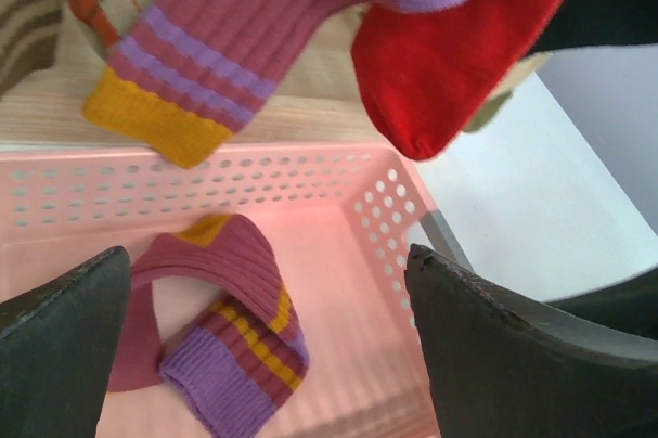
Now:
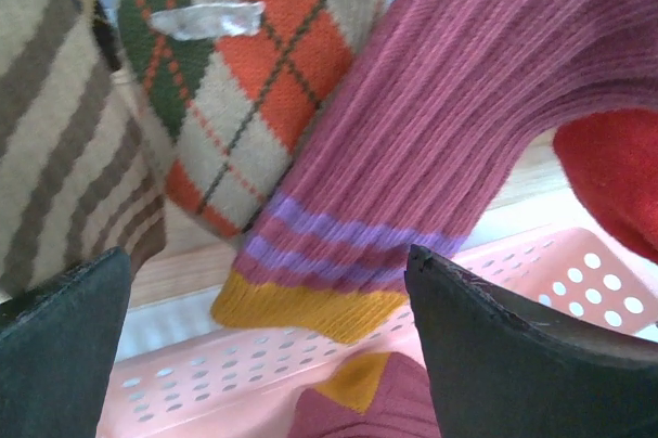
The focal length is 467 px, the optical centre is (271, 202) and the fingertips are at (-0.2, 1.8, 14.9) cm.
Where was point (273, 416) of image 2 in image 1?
[132, 246]
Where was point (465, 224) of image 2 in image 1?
[274, 72]
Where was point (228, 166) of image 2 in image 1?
out of view
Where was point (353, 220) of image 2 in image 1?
[199, 40]
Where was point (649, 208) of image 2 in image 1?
[384, 90]
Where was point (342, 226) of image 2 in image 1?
[191, 42]
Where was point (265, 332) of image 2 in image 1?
[135, 158]
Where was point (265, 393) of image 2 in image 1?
[128, 230]
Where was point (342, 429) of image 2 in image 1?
[183, 254]
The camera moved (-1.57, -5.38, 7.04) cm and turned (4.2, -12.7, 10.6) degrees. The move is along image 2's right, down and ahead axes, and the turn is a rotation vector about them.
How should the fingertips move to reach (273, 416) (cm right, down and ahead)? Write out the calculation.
Same point in image 1: (132, 246)
Lens distortion: small
Corrected for the turn = (132, 246) rotated by (-4.2, 12.7, -10.6) degrees = (251, 293)
Parallax in y = 293 − 416 = -123 px
Pixels from centre = 293 − 202 = 91 px
Depth = (focal length × move down − pixels from centre × move ahead) / parallax = (467 × (-5.38) − 91 × 7.04) / (-123) = (-2512.46 − 640.64) / (-123) = -3153.1 / (-123) = 25.6 cm
Right of the camera = (x − centre x) × depth / focal length = (273 − 271) × 25.6 / 467 = 0.1 cm
Down from the camera = (y − centre y) × depth / focal length = (416 − 202) × 25.6 / 467 = 11.7 cm
Offset = (right, down, depth) − fingertips = (0.1, 11.7, 25.6) − (-0.2, 1.8, 14.9) = (0.3, 9.9, 10.7) cm
If I closed now, would that point be between the fingertips? no
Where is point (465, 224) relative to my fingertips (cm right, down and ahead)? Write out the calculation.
Same point in image 1: (274, 72)
Lens distortion: small
Corrected for the turn = (274, 72) rotated by (-4.2, 12.7, -10.6) degrees = (357, 98)
Parallax in y = 98 − 224 = -126 px
Pixels from centre = 98 − 202 = -104 px
Depth = (focal length × move down − pixels from centre × move ahead) / parallax = (467 × (-5.38) − (-104) × 7.04) / (-126) = (-2512.46 − (-732.16)) / (-126) = -1780.3 / (-126) = 14.1 cm
Right of the camera = (x − centre x) × depth / focal length = (465 − 271) × 14.1 / 467 = 5.9 cm
Down from the camera = (y − centre y) × depth / focal length = (224 − 202) × 14.1 / 467 = 0.7 cm
Offset = (right, down, depth) − fingertips = (5.9, 0.7, 14.1) − (-0.2, 1.8, 14.9) = (6.1, -1.1, -0.8) cm
If I closed now, would that point be between the fingertips? no
